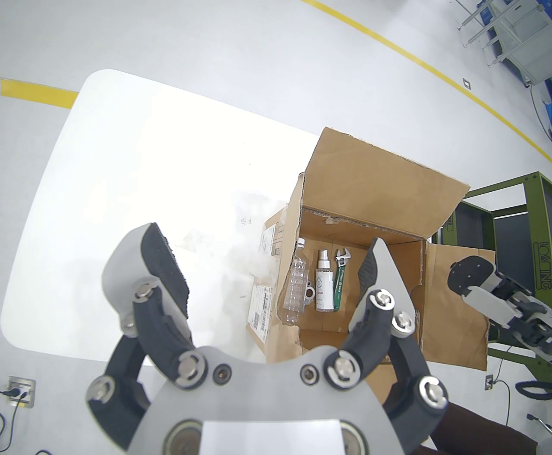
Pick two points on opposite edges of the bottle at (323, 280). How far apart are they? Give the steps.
Physical span ≈ 13.8 cm
Opposite edges: (323, 249), (324, 311)
Span in the image = √((324 - 323)² + (311 - 249)²) = 62 px
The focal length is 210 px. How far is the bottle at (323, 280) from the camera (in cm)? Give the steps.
Distance = focal length · physical span / span in the image = 210 · 13.8 / 62 = 46.7 cm
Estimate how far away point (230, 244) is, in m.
0.454
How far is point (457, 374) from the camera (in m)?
1.333
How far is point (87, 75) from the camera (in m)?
0.959
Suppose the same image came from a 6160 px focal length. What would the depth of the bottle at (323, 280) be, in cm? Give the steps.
Distance = focal length · physical span / span in the image = 6160 · 13.8 / 62 = 1371.1 cm
